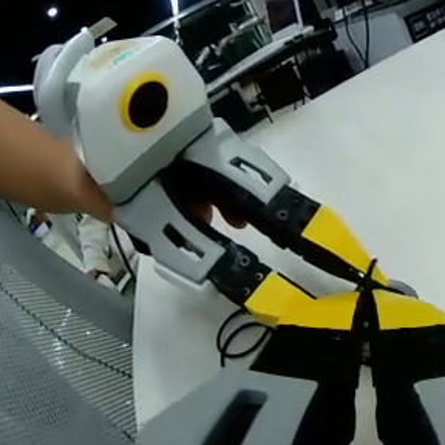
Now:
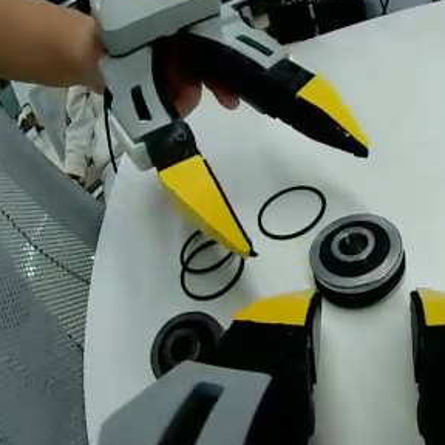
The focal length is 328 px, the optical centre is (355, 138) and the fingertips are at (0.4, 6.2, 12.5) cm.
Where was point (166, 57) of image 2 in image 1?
[173, 179]
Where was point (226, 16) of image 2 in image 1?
[218, 132]
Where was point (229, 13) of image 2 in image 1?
[220, 127]
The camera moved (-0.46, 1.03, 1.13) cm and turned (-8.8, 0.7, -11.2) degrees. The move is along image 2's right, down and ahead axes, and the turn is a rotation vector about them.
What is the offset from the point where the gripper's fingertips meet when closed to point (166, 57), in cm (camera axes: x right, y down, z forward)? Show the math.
Match in image 1: (173, 179)
Lens distortion: too large to triangulate
Depth by eye ≈ 17.4 cm
Right of the camera ≈ -11.7 cm
Down from the camera ≈ -5.0 cm
Offset = (right, down, depth) - fingertips = (-11.7, -5.0, 17.4) - (0.4, 6.2, 12.5) = (-12.1, -11.2, 4.9) cm
Is that point where the fingertips would close? no
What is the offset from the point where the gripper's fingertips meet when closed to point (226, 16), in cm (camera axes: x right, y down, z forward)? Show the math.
Match in image 1: (218, 132)
Lens distortion: too large to triangulate
Depth by eye ≈ 18.5 cm
Right of the camera ≈ -8.1 cm
Down from the camera ≈ -7.7 cm
Offset = (right, down, depth) - fingertips = (-8.1, -7.7, 18.5) - (0.4, 6.2, 12.5) = (-8.5, -13.9, 6.0) cm
Is that point where the fingertips would close? no
